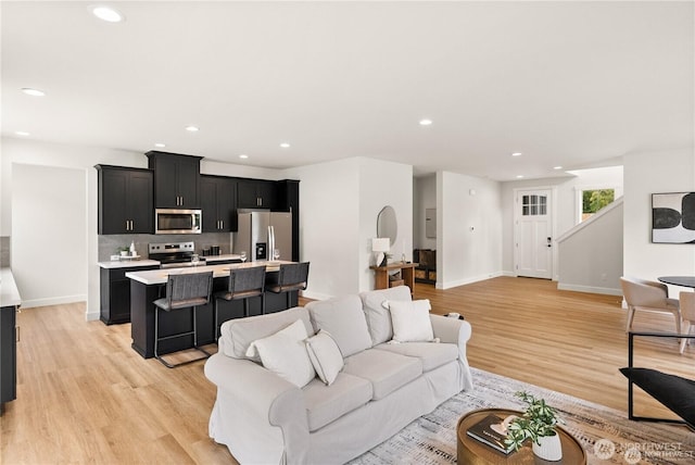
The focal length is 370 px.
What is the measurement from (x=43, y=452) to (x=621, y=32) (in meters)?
4.57

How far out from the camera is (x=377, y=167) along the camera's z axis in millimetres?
6848

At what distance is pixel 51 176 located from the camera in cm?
690

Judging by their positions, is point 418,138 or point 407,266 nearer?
point 418,138

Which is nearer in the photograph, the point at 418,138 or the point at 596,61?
the point at 596,61

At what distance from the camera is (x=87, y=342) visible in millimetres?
4691

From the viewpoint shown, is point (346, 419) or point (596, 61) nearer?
point (346, 419)

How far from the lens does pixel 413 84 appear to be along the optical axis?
124 inches

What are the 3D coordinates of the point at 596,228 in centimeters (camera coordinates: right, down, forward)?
(529, -8, 789)

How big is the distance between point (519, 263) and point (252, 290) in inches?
328

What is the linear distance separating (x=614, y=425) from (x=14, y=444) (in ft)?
13.9

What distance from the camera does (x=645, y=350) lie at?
14.4 feet

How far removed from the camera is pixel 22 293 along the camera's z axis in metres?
6.57

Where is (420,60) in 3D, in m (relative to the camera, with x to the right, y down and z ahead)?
(0.53, -1.25, 2.69)

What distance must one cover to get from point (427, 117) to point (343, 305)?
2347 millimetres

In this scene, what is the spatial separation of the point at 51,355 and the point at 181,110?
316 cm

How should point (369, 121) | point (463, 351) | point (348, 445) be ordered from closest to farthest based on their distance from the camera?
point (348, 445) < point (463, 351) < point (369, 121)

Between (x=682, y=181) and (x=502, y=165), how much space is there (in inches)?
110

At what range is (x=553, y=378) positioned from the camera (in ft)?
11.7

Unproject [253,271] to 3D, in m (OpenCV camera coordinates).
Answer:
(-1.13, 0.46, 4.48)

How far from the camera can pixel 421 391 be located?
9.21ft

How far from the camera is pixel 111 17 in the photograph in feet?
6.96

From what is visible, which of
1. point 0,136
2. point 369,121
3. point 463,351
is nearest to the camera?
point 463,351
